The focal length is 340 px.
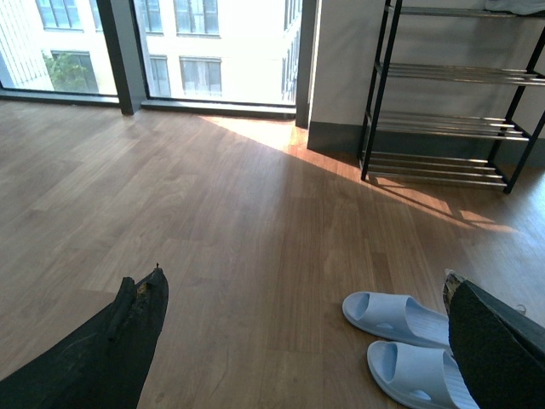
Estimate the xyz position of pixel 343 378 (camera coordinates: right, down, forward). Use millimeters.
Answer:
(126, 299, 597)

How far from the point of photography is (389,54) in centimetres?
96.4

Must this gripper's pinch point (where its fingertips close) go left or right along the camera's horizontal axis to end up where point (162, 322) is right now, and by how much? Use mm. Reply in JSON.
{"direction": "left", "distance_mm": 40}

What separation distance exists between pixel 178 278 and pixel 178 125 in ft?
3.309

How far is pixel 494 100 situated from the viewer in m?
1.162

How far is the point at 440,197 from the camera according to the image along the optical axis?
1.081 metres

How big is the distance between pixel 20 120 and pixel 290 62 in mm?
1333

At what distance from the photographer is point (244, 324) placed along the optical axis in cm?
68.3

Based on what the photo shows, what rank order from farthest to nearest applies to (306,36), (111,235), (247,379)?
1. (306,36)
2. (111,235)
3. (247,379)

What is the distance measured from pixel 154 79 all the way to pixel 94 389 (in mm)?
1855

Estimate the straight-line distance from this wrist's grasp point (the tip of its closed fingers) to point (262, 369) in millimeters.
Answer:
570

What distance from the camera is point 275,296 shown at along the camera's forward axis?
74.2 cm

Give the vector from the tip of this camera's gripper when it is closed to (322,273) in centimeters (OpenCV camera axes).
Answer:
(10.9, 12.8, 70.0)

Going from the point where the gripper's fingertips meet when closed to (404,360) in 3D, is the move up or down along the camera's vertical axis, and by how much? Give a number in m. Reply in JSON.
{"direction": "down", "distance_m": 0.226}

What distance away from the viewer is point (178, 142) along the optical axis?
1.424 m

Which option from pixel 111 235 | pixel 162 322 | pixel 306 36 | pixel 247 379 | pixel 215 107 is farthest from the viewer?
pixel 215 107

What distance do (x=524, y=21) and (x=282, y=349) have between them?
1.157 m

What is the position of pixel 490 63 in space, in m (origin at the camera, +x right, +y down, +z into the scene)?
(0.689, -0.462, 1.065)

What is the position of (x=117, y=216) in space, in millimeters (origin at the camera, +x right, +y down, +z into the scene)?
(-449, 19, 985)

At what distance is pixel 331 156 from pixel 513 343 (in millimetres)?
1273

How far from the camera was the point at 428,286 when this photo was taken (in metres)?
0.767

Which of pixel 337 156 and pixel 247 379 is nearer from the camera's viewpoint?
pixel 247 379

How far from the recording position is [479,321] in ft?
0.271

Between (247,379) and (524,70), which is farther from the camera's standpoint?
(524,70)

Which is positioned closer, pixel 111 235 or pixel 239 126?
pixel 111 235

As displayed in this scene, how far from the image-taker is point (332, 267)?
32.08 inches

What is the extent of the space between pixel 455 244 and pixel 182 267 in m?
0.701
